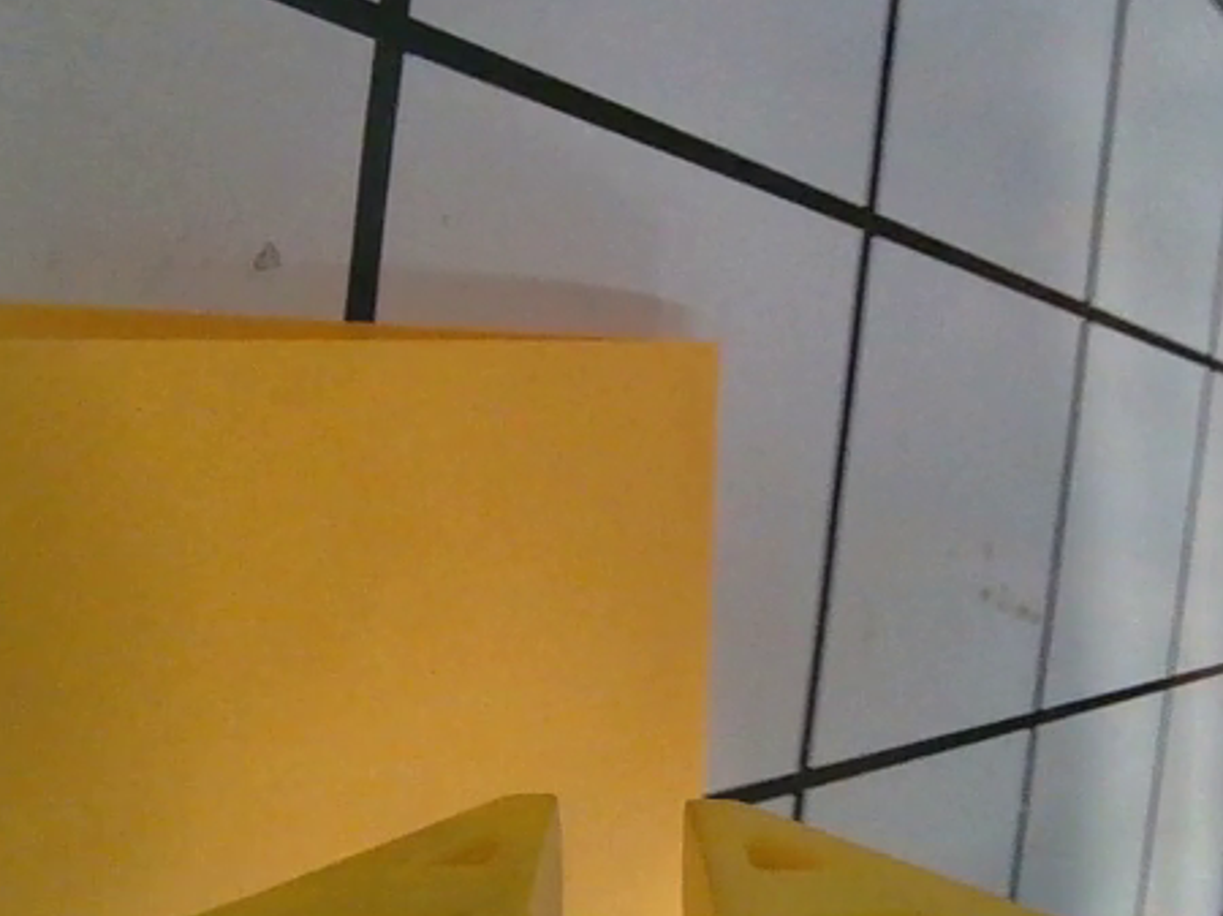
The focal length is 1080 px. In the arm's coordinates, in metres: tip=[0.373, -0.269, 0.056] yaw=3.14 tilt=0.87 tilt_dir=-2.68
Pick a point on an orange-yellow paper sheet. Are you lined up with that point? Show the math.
Orange-yellow paper sheet: at (311, 588)
Going straight down, the gripper lands at: (361, 735)
Error right in the image ≈ -0.005 m
Error up in the image ≈ 0.018 m
Image right, in the arm's axes = (cos(yaw), sin(yaw)) = (cos(3.14), sin(3.14)) = (-1.000, 0.002)
Image up, in the arm's axes = (-sin(yaw), cos(yaw)) = (-0.002, -1.000)
Move = error right × image right + error up × image up = -0.005 × (-1.000, 0.002) + 0.018 × (-0.002, -1.000) = (0.005, -0.018) m
Target = tip + move = (0.373, -0.269) + (0.005, -0.018) = (0.378, -0.287) m
Length of the move = √(0.005² + (-0.018)²) = 0.019 m
Lined up (within 0.02 m)? 0.019 < 0.02, so yes
